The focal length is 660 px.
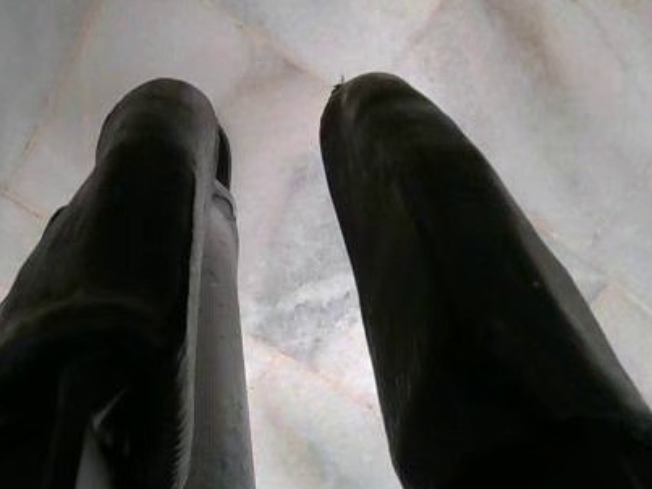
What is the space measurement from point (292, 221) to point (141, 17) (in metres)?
0.239

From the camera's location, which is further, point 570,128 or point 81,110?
point 570,128

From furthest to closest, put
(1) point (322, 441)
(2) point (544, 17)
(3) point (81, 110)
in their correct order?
(1) point (322, 441) → (2) point (544, 17) → (3) point (81, 110)

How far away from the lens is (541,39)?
64.0cm

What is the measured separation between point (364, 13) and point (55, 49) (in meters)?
0.290

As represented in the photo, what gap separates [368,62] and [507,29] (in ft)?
0.454

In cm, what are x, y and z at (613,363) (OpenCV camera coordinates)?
(3.6, 1.5, 9.0)

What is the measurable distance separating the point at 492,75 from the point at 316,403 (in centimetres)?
37.1

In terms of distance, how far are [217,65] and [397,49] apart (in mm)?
171

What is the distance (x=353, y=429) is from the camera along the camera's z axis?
0.698 m

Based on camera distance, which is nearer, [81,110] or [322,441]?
[81,110]

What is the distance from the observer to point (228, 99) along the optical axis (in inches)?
23.74

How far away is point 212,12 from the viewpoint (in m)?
0.583

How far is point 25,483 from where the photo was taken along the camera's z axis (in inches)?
2.87

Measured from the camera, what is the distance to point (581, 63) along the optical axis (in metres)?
0.653

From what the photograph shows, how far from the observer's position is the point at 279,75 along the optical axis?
0.605 m

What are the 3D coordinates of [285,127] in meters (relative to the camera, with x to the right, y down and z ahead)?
(-0.039, -0.112, 0.617)

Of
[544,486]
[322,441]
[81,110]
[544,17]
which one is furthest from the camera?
[322,441]

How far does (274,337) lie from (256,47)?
0.286 m

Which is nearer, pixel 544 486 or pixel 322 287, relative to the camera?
pixel 544 486

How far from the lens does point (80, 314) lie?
3.17 inches

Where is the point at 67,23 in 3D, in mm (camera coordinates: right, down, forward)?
(-238, -203, 566)

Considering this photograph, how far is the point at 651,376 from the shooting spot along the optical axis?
747 millimetres
